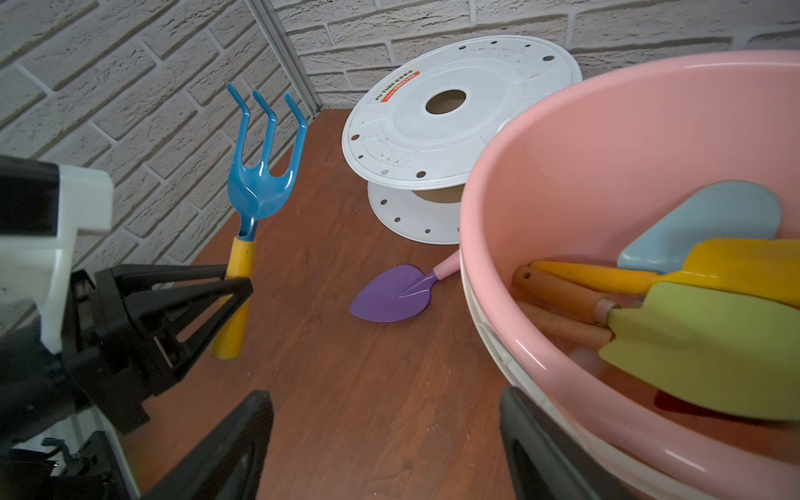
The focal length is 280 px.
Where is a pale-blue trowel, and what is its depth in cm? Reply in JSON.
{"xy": [710, 221], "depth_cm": 19.7}
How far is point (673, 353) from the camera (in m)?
0.169
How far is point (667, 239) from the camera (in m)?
0.216
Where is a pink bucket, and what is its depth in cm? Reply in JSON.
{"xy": [562, 173], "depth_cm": 22.3}
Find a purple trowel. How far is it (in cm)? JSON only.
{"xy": [389, 293], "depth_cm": 35.4}
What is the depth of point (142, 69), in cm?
51.4
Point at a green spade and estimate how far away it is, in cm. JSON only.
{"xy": [701, 346], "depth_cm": 16.3}
